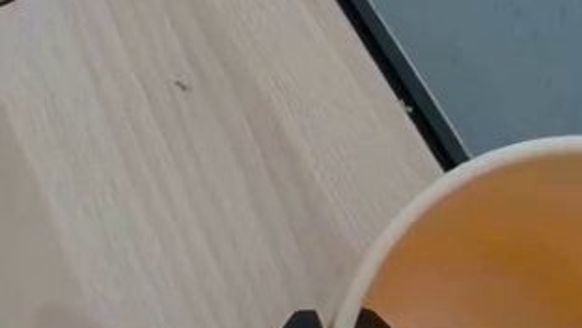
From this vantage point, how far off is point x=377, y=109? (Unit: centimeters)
~21.2 cm
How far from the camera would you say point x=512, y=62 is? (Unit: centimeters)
~124.7 cm
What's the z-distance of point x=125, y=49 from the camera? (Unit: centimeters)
~22.0 cm
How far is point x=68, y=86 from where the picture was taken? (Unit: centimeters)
~21.4 cm
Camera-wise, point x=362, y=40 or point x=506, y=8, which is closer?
Point x=362, y=40
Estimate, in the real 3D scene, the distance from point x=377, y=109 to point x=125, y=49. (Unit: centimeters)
~9.2 cm
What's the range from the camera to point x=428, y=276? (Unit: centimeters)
~13.2 cm
